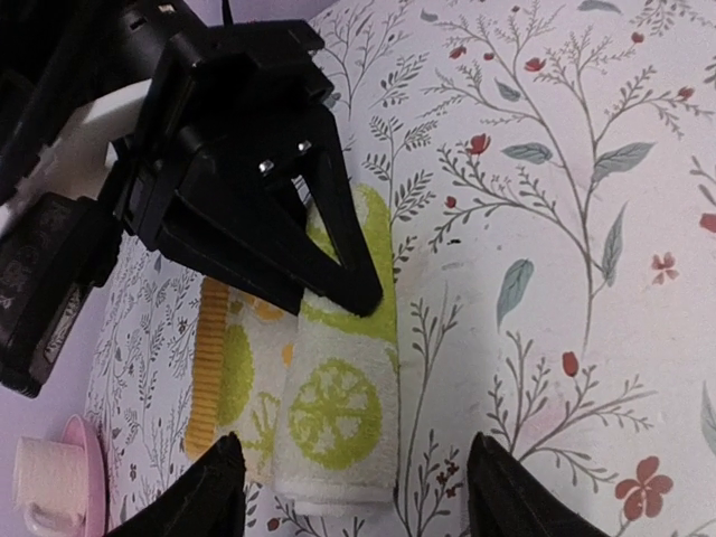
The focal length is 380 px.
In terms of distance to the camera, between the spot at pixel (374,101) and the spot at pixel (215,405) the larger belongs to the spot at pixel (374,101).
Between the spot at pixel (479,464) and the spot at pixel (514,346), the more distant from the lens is the spot at pixel (514,346).
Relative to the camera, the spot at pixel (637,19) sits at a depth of 12.8 cm.
